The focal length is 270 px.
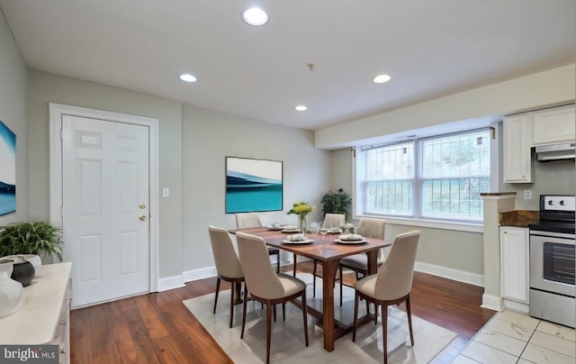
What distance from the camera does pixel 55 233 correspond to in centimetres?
277

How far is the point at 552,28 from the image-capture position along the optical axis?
6.43 feet

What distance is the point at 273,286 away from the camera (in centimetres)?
209

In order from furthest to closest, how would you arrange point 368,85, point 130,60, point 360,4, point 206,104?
point 206,104 > point 368,85 > point 130,60 > point 360,4

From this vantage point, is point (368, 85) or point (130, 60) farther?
point (368, 85)

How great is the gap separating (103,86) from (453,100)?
4.16 m

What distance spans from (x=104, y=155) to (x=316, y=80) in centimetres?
257

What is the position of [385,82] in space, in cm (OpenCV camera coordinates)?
(108, -110, 295)

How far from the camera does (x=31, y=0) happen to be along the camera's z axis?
5.61 feet

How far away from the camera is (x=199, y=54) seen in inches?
92.8

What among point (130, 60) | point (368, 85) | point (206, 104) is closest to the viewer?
point (130, 60)

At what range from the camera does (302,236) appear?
2.63 metres

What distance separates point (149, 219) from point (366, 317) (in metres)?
2.77

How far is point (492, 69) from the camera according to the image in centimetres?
260

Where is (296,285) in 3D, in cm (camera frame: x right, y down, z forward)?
(7, 89, 230)

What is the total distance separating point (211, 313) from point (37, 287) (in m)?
1.63

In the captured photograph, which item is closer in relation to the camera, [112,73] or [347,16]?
[347,16]

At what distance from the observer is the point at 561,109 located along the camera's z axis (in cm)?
266

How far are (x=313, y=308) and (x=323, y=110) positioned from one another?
2687mm

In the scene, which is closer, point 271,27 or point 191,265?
point 271,27

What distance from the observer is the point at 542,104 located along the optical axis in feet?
8.73

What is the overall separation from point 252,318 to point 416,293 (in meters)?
2.07

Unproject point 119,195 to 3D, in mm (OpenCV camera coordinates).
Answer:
(-2014, 166, 3182)
